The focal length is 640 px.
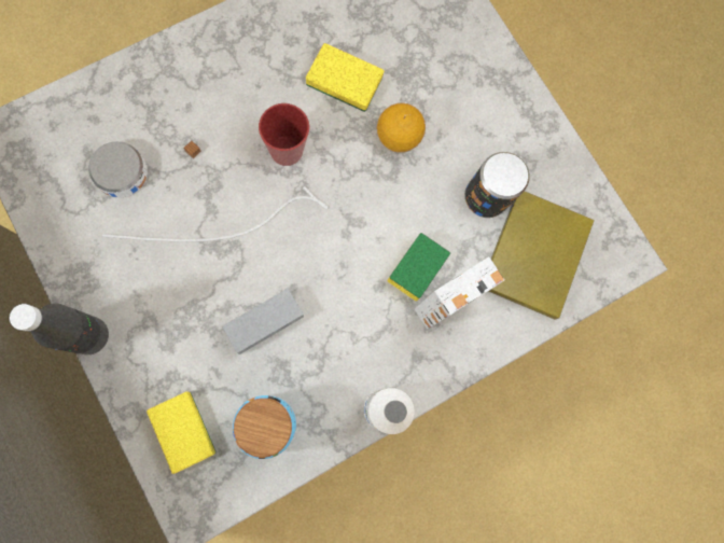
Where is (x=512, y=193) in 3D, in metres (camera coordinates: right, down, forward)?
(0.221, -0.115, 0.954)

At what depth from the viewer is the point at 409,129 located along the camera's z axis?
100.6 cm

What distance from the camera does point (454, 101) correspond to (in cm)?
109.6

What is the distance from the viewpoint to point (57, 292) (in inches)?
38.74

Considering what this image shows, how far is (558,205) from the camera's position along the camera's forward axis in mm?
1051

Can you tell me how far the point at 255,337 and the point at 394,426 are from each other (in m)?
0.248

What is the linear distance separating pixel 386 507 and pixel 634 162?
3.980 feet

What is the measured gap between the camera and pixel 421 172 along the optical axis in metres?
1.067

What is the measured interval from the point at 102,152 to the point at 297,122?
31.1 cm

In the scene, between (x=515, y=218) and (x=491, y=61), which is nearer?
(x=515, y=218)

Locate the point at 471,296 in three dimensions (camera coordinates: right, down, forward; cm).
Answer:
(14.4, 3.3, 85.2)

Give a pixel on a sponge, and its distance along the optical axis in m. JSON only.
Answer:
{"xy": [181, 432], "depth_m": 0.932}

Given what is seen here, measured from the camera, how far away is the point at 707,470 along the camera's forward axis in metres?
1.753

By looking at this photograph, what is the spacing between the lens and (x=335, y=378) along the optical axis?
991mm

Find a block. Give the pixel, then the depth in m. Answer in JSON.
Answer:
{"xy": [263, 321], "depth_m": 0.965}

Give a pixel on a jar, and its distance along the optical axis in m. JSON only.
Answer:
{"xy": [264, 427], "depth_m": 0.861}

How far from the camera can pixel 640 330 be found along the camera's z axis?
71.44 inches

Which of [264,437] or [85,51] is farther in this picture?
[85,51]

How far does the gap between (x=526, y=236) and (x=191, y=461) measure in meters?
0.620

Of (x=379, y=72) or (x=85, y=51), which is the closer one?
(x=379, y=72)
